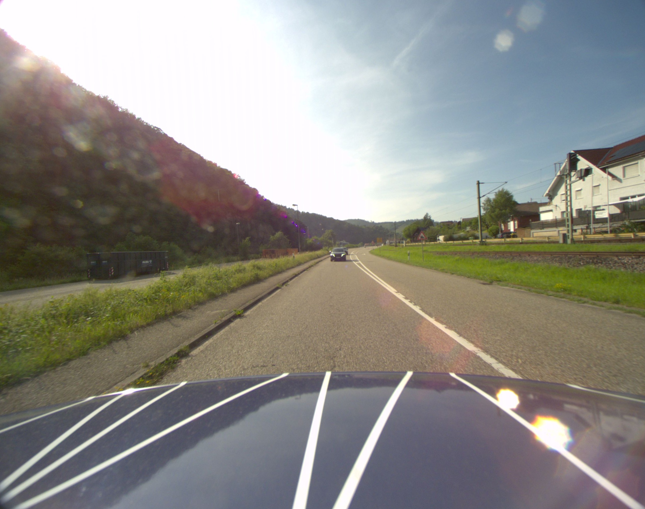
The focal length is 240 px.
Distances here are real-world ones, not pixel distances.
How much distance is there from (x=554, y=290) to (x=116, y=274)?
3155cm

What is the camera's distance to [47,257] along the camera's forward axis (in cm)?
2971

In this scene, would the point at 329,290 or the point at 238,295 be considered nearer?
the point at 238,295

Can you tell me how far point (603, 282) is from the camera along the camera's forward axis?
8.15 meters

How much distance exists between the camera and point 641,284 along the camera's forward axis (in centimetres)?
724

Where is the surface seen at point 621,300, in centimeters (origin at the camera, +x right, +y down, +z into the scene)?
(743, 114, 578)

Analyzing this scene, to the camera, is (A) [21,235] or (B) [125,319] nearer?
(B) [125,319]

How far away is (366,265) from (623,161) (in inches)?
1306

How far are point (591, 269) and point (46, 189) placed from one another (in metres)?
106

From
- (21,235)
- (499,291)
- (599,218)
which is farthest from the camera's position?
(21,235)

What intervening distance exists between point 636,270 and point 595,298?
4.12 meters

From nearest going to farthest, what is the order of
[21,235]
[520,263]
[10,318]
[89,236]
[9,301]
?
1. [10,318]
2. [520,263]
3. [9,301]
4. [21,235]
5. [89,236]

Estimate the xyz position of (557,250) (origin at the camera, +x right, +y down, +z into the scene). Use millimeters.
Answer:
(15716, -289, 15634)

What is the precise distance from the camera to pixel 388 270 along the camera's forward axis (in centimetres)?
1693

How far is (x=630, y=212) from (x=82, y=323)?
39505mm

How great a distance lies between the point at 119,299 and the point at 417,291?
9.37 m

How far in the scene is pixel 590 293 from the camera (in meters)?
6.71

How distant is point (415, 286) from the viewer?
1009cm

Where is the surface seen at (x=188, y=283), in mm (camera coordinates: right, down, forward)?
(-4583, 974, 8411)

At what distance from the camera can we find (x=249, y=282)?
10.6m

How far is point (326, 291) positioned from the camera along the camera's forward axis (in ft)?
30.7

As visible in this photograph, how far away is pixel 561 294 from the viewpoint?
6.76 meters

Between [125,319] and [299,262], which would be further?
[299,262]
